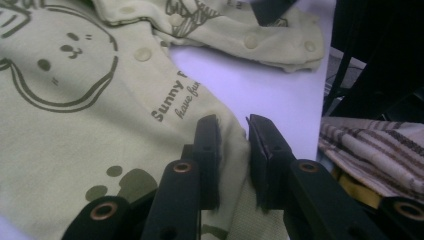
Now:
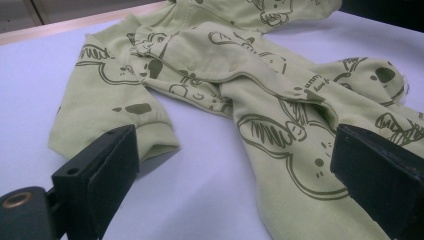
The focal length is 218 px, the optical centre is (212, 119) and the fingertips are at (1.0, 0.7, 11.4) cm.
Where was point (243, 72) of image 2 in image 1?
out of view
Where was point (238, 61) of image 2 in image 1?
out of view
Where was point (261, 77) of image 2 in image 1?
out of view
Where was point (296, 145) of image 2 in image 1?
[0, 46]
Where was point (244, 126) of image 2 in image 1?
out of view
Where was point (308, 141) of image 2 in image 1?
[32, 30]
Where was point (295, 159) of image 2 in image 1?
[20, 67]
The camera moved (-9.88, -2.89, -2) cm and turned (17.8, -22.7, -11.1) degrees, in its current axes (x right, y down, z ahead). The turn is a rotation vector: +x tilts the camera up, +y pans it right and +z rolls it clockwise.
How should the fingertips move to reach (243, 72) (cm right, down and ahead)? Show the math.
Match in image 1: out of view, so can't triangulate
Depth ≈ 17.6 cm
Right of the camera = (x − centre x) × depth ÷ focal length = (243 − 212) × 17.6 ÷ 218 = 2.5 cm
Down from the camera = (y − centre y) × depth ÷ focal length = (72 − 119) × 17.6 ÷ 218 = -3.8 cm
From the fingertips = (right, down, depth) − fingertips = (2.5, -3.8, 17.6) − (1.0, 0.7, 11.4) = (1.5, -4.5, 6.2) cm
Is that point where the fingertips would close? no
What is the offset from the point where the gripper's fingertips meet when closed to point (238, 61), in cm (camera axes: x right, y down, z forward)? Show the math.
Match in image 1: out of view, so can't triangulate
Depth ≈ 18.8 cm
Right of the camera = (x − centre x) × depth ÷ focal length = (238 − 212) × 18.8 ÷ 218 = 2.2 cm
Down from the camera = (y − centre y) × depth ÷ focal length = (61 − 119) × 18.8 ÷ 218 = -5.0 cm
From the fingertips = (right, down, depth) − fingertips = (2.2, -5.0, 18.8) − (1.0, 0.7, 11.4) = (1.2, -5.7, 7.4) cm
Is that point where the fingertips would close? no
